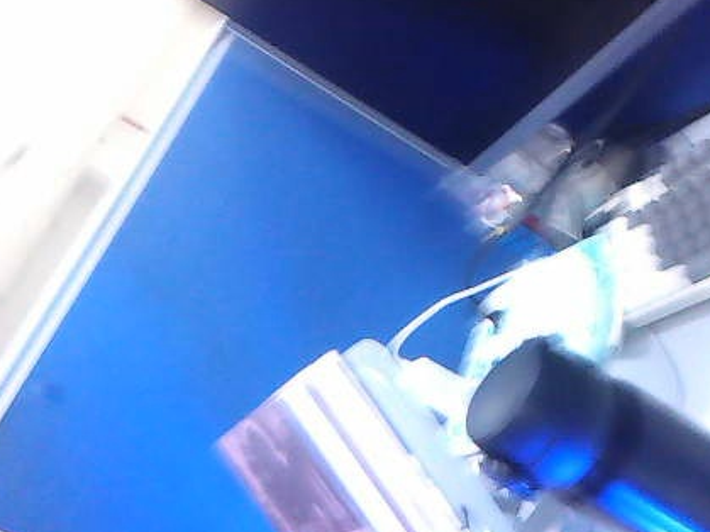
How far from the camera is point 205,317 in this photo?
32.85 inches

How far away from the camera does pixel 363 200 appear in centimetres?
92.4

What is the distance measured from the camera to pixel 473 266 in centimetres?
92.7

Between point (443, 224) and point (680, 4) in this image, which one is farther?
point (443, 224)

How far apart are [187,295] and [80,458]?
19.5cm

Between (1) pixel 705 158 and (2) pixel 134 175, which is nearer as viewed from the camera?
(1) pixel 705 158

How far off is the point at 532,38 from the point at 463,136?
132 millimetres

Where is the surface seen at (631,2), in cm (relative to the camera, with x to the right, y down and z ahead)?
(17.5, -16.7, 49.4)

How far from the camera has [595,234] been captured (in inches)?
29.06

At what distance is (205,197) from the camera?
0.87 meters

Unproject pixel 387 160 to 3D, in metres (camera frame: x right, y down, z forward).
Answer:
(0.040, -0.129, 0.947)

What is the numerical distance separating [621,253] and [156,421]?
0.48 meters

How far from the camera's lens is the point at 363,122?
0.95 metres

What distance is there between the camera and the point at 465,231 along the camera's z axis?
0.96 metres

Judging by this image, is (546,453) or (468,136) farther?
(468,136)

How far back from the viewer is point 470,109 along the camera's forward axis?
637mm

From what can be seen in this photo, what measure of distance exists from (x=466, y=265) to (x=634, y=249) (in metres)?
0.31

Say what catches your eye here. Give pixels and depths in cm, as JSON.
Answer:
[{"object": "black thermos cup", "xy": [687, 509], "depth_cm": 33.7}]
